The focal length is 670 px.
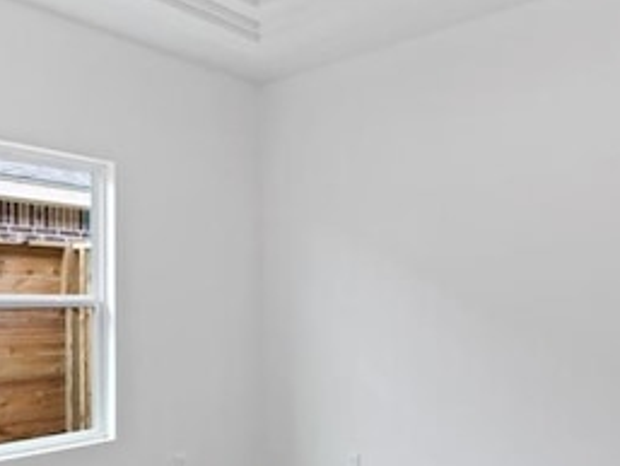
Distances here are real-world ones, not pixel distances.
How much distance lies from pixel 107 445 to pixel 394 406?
155 cm

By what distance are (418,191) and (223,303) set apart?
1.39 m

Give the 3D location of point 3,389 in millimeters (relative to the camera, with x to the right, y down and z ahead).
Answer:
(-1514, 787, 3295)

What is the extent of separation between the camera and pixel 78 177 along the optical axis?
367 centimetres

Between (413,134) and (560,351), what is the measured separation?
1.39 meters

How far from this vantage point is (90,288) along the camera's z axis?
12.0 feet

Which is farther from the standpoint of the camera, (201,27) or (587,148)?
(201,27)

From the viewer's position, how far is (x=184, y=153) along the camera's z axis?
4.04 meters

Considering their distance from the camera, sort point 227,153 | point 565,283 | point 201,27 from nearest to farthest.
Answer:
1. point 565,283
2. point 201,27
3. point 227,153

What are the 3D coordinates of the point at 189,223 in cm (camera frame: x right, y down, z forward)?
(-71, -4, 402)

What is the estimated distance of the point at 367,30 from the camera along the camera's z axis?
3645 mm

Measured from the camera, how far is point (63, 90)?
137 inches

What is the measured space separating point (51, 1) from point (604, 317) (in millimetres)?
2905

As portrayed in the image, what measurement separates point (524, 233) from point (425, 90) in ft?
3.15

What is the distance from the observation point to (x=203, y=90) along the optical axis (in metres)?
4.18

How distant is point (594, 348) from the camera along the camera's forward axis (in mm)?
2924

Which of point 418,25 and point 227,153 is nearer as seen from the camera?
point 418,25

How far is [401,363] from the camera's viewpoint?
3623 mm

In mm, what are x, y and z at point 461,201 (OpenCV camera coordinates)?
(777, -145, 3467)

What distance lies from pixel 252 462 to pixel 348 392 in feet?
2.91

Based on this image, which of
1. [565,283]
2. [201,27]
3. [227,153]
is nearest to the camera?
[565,283]

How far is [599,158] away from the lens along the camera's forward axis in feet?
9.90

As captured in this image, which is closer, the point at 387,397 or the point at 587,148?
the point at 587,148
